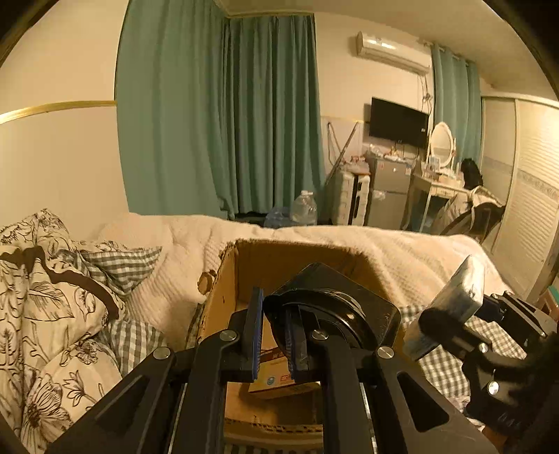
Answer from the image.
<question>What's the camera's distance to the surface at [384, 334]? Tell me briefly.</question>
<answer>It's about 0.10 m away.</answer>
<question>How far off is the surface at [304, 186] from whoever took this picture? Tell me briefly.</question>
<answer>The surface at [304, 186] sits about 2.20 m away.</answer>
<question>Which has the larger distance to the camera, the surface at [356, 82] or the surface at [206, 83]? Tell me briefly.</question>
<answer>The surface at [356, 82] is the more distant one.</answer>
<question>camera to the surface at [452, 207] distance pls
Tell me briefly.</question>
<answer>It's 1.29 m away.</answer>
